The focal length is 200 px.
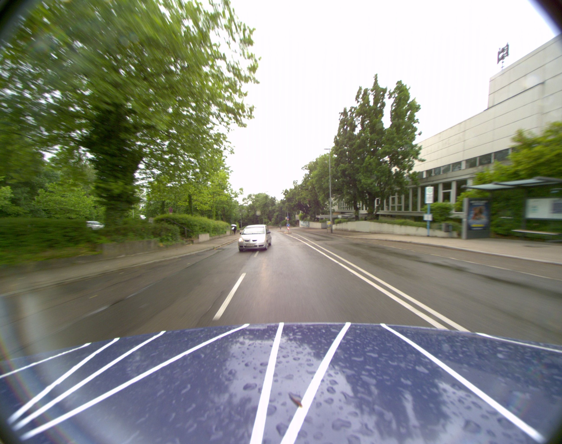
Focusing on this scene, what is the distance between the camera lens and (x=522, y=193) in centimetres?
984

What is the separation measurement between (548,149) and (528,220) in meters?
3.28

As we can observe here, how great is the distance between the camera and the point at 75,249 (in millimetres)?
8144

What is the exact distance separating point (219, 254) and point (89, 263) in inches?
221

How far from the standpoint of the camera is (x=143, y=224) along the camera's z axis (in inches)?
482

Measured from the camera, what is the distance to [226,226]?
30.2m

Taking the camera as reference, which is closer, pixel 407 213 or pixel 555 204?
pixel 555 204

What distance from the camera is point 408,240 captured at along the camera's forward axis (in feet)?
45.5

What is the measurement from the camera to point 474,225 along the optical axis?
1100 centimetres

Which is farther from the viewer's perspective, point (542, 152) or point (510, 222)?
point (510, 222)

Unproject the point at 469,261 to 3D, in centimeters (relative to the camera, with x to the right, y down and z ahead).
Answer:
(694, 139, 729)

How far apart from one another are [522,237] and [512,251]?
2.74m

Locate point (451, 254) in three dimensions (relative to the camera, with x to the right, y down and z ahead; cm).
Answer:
(750, 134, 876)

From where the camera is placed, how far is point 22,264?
250 inches

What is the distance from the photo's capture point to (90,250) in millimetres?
8450

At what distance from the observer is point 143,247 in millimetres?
10384

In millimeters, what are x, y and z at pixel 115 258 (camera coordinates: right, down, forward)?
(-7559, 1571, 8979)

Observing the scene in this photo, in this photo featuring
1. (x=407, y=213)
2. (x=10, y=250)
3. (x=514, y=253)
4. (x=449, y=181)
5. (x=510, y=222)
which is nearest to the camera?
(x=10, y=250)

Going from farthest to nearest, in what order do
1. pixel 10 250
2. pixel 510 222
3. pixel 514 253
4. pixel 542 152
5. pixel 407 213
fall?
pixel 407 213 > pixel 510 222 > pixel 542 152 > pixel 514 253 > pixel 10 250

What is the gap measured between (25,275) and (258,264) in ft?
24.5

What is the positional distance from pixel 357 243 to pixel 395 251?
4.35 m

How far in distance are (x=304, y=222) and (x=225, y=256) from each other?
159 ft

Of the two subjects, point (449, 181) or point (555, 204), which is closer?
point (555, 204)
